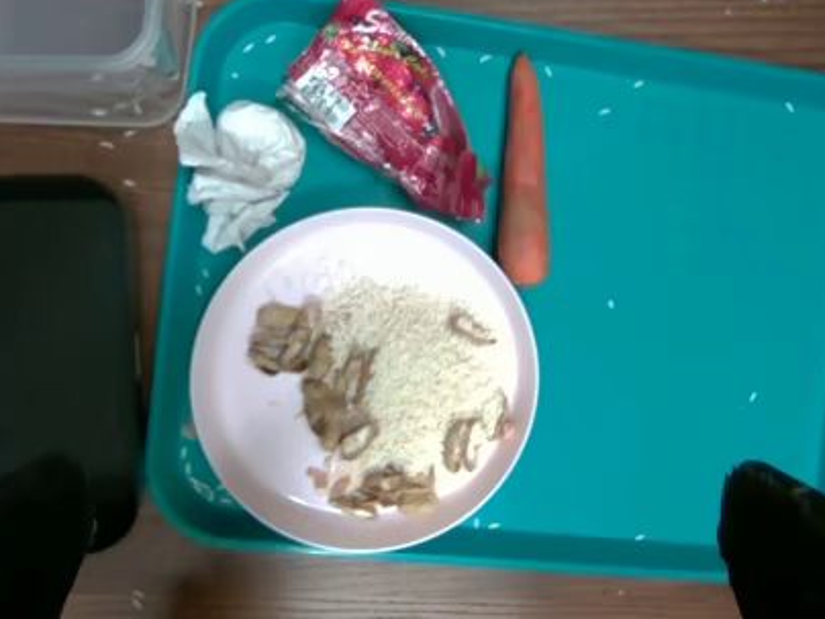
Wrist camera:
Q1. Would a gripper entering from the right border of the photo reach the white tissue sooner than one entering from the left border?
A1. No

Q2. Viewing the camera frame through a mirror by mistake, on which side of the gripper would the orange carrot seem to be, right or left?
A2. Left

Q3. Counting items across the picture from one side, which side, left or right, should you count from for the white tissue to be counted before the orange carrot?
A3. Left

